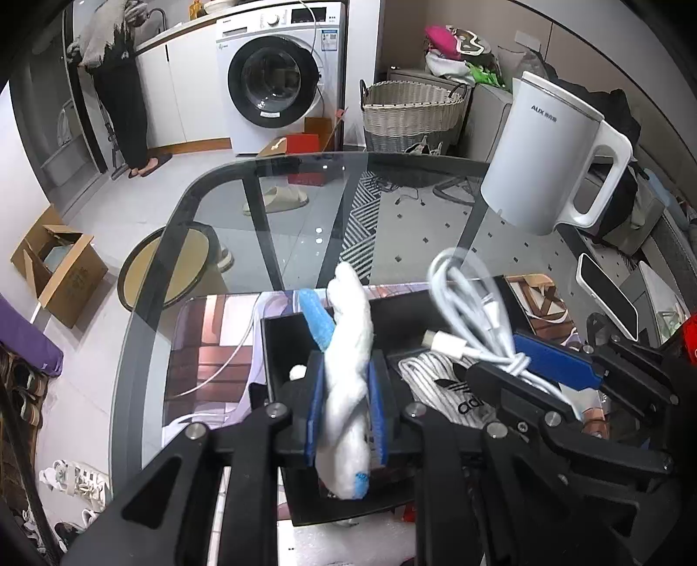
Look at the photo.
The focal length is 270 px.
| depth of the sock at x=349, y=375 | 10.2 cm |
| camera proximity the spot at pixel x=471, y=449 vs the black box at x=279, y=344 | The spot at pixel x=471, y=449 |
| camera depth of the spot at pixel x=217, y=364 | 20.6 cm |
| lens-to-spot at pixel x=330, y=344 distance | 11.7 cm |
| the spot at pixel x=355, y=494 distance to camera | 8.0 cm |
